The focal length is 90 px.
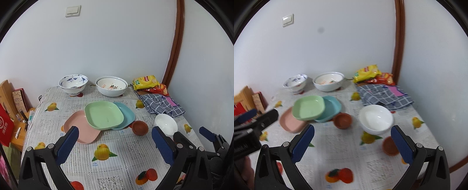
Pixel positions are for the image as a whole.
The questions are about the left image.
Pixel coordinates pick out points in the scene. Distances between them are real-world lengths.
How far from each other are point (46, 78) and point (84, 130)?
19.29 inches

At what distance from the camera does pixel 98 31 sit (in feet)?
1.357

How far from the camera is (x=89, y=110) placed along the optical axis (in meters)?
0.363

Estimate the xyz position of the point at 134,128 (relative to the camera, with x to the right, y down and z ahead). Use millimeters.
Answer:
(78, 109, 354)

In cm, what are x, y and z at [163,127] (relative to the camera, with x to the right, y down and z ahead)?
(23.8, 12.9, 39.0)

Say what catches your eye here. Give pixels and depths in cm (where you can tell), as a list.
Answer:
- small brown dish (140, 128): 36.7 cm
- red box (6, 127)
- green square plate (103, 115): 36.3 cm
- blue-patterned bowl (73, 85): 53.3 cm
- pink plate (80, 130): 32.3 cm
- checked cloth (161, 105)

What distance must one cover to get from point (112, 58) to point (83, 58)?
19.5cm

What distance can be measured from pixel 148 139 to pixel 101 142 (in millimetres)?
191

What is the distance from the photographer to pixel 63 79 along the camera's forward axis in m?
0.483

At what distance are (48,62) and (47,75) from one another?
9.1 cm

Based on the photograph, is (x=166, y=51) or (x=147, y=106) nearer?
(x=147, y=106)

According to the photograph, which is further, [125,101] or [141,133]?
[125,101]

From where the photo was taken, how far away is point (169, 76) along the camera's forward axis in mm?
691

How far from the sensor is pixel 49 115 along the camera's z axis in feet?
1.124

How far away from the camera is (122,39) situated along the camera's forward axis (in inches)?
18.94

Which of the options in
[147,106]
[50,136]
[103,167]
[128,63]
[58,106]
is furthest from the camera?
[128,63]

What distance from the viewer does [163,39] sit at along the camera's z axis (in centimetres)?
51.3

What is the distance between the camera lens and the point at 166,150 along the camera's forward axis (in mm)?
69
